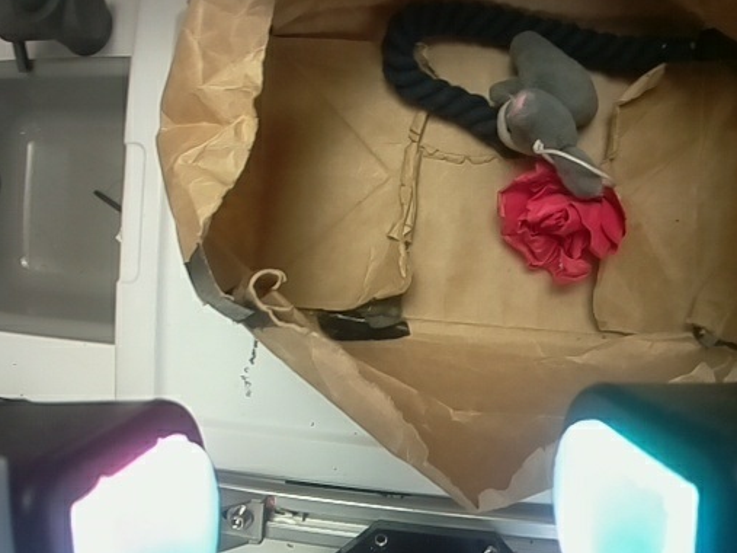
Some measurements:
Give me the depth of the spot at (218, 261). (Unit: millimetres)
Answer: 144 millimetres
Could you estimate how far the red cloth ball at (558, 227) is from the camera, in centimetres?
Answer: 22 centimetres
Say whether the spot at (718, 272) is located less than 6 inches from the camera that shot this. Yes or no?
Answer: No
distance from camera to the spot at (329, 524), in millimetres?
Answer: 279 millimetres
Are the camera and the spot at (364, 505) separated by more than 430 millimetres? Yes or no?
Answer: No
